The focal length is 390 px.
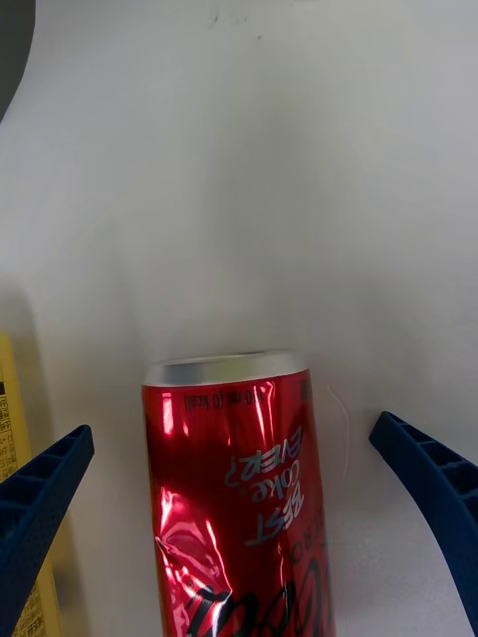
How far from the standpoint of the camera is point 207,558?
9.9 centimetres

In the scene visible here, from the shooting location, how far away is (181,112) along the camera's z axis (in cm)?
15.9

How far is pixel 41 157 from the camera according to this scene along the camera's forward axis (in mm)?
175

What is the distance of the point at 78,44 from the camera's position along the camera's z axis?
17.2 cm

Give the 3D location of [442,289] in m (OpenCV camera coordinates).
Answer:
(0.071, -0.010, 0.134)

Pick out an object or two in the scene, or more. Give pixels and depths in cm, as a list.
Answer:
- red can (240, 498): 9.8 cm

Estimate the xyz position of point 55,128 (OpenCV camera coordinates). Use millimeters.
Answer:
(-82, -86, 174)

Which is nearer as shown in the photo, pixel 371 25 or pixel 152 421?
pixel 152 421

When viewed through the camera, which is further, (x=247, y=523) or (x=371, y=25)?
(x=371, y=25)

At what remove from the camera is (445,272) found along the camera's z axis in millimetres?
134

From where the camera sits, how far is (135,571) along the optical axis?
6.30 inches

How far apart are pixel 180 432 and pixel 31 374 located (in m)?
0.106

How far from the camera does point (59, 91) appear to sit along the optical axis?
17.4 cm

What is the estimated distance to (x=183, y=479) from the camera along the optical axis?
0.332 feet

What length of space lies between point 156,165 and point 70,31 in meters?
0.078

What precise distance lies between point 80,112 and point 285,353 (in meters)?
0.138

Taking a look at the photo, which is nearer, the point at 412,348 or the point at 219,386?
the point at 219,386
